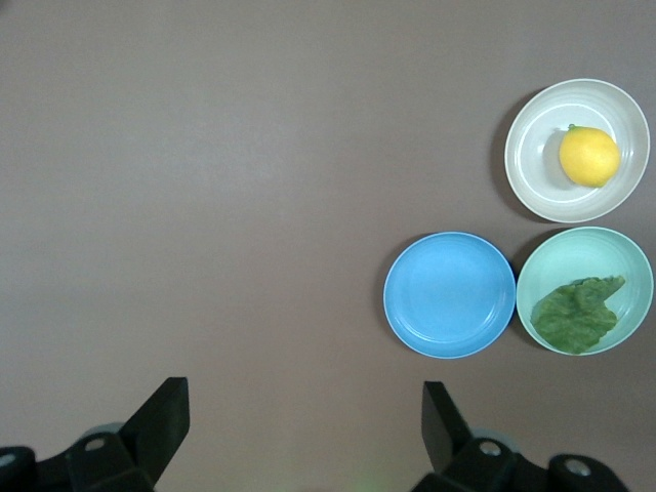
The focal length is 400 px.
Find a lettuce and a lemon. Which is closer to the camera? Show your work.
Lettuce: at (581, 315), depth ≈ 58.9 cm
Lemon: at (589, 156), depth ≈ 51.9 cm
Comparison: 51.9 < 58.9
Answer: lemon
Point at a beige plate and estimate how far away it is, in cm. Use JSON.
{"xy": [533, 174], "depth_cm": 57.5}
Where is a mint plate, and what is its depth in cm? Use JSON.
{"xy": [575, 252], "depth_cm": 58.7}
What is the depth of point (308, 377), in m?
0.649
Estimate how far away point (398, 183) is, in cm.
59.5
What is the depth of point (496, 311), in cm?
60.4
